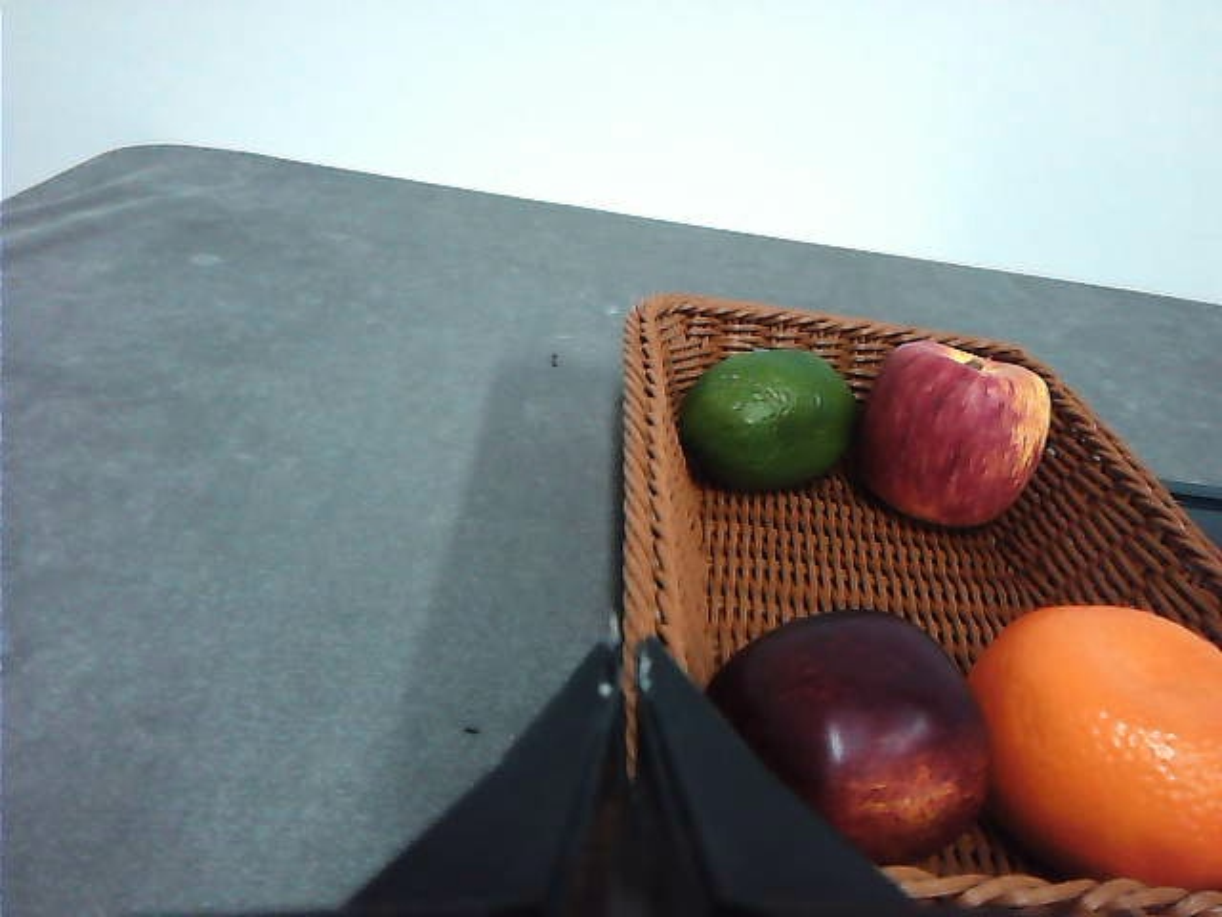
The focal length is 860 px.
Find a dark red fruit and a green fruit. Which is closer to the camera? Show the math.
Dark red fruit: pixel (863, 726), depth ≈ 19.2 cm
Green fruit: pixel (768, 419), depth ≈ 33.6 cm
Depths: 19.2 < 33.6
Answer: dark red fruit
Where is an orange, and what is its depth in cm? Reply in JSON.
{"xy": [1108, 734], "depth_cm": 20.5}
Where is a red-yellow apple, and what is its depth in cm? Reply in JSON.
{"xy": [953, 432], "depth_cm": 33.1}
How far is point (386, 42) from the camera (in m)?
0.651
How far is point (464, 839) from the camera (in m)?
0.077
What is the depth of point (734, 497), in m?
0.362
